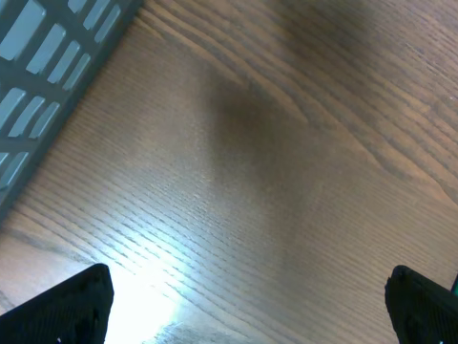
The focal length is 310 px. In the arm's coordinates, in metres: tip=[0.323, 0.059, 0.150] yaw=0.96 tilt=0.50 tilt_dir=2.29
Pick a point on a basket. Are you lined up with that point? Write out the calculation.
Basket: at (6, 96)
Going straight down, the gripper lands at: (221, 218)
Error right in the image ≈ -0.104 m
Error up in the image ≈ 0.069 m
Image right, in the arm's axes = (cos(yaw), sin(yaw)) = (cos(0.96), sin(0.96)) = (0.574, 0.819)
Image up, in the arm's axes = (-sin(yaw), cos(yaw)) = (-0.819, 0.574)
Move = error right * image right + error up * image up = -0.104 * (0.574, 0.819) + 0.069 * (-0.819, 0.574) = (-0.116, -0.046) m
New position = tip + move = (0.323, 0.059) + (-0.116, -0.046) = (0.207, 0.013) m
Distance to move = sqrt((-0.116)^2 + (-0.046)^2) = 0.125 m
Lined up (within 0.02 m)? 0.125 >= 0.02, so no
